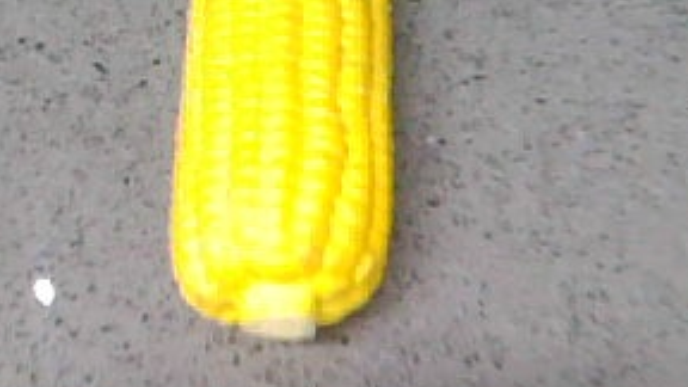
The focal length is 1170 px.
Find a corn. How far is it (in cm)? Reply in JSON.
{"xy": [283, 142], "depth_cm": 25.2}
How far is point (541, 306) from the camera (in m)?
0.287
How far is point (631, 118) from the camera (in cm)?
30.5
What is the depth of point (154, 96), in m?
0.306
